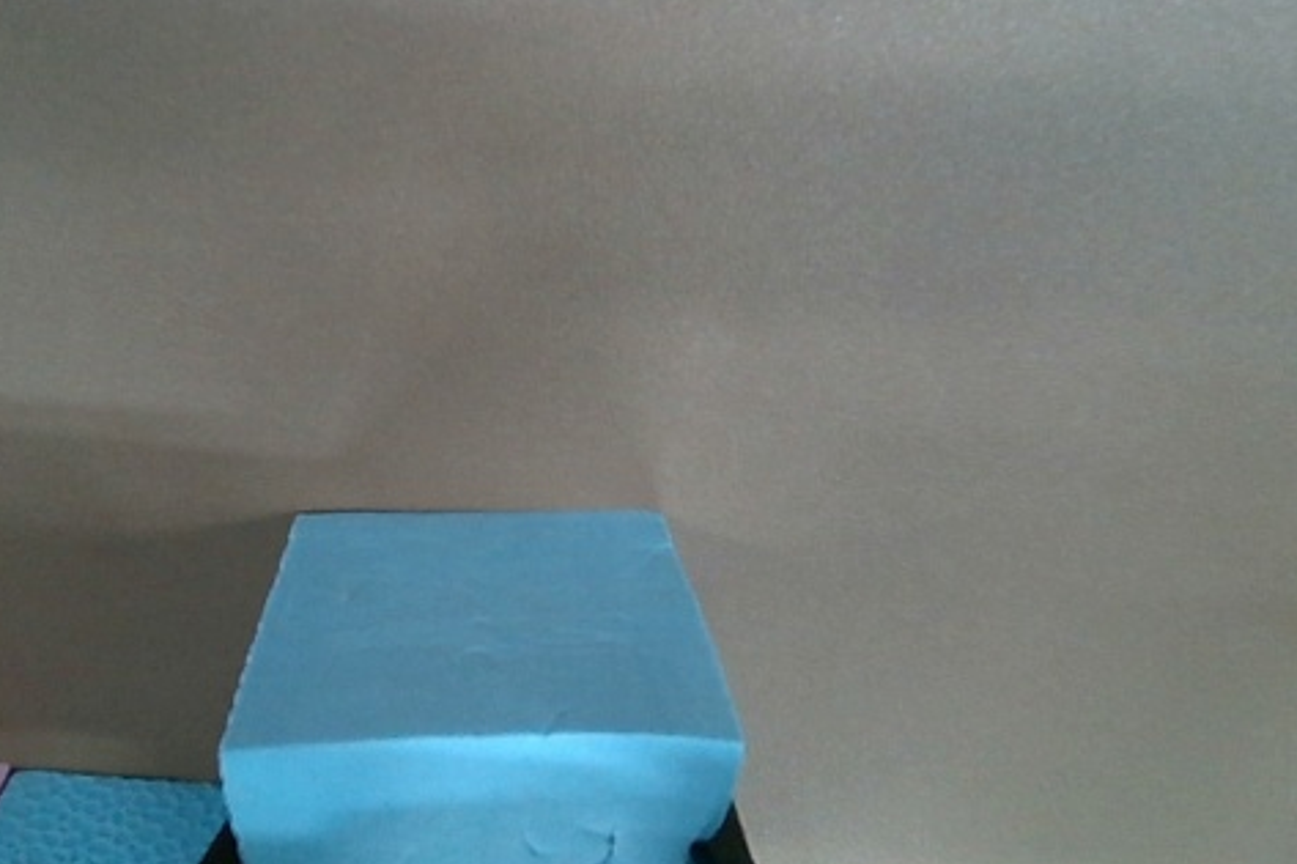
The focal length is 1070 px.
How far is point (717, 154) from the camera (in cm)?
15.1
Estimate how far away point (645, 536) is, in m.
0.168
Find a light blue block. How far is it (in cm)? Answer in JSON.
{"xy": [481, 747], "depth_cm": 12.3}
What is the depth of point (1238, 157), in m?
0.153
